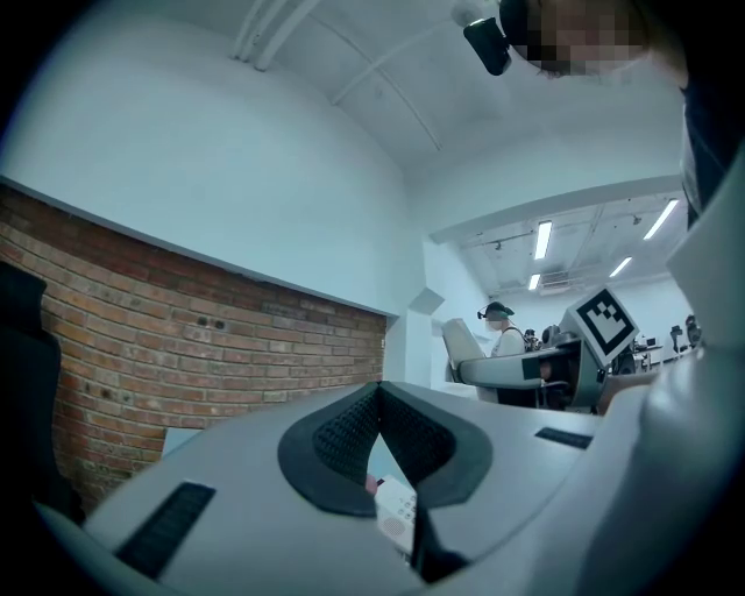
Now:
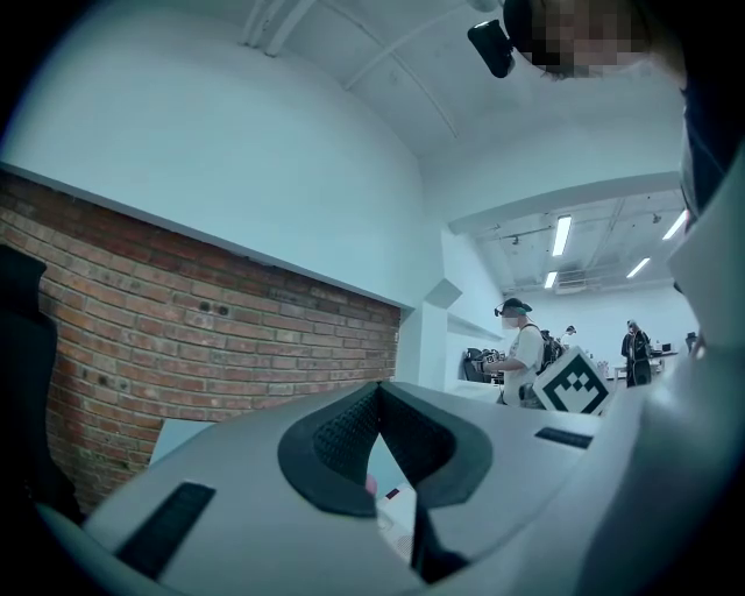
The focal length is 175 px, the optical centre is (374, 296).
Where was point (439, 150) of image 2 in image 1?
[422, 162]
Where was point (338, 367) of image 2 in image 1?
[327, 374]
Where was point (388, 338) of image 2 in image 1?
[374, 345]
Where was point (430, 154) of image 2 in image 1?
[413, 165]
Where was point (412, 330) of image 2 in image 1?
[398, 336]
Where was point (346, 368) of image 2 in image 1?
[335, 374]
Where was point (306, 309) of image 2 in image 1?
[297, 320]
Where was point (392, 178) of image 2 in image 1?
[377, 192]
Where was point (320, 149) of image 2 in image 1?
[307, 167]
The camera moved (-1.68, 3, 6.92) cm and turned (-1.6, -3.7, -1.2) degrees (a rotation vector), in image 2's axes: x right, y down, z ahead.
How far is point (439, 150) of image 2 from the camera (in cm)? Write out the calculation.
Same point in image 1: (422, 162)
Lens distortion: too large to triangulate
Estimated depth ~ 151.2 cm
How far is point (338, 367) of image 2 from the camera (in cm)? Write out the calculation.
Same point in image 1: (327, 374)
Lens distortion: small
With the camera's turn undone = (327, 374) rotated by (1.6, 3.7, 1.2) degrees = (338, 366)
Disparity in y = 366 - 367 = -1 px, too small to triangulate
Estimated depth ~ 87.2 cm
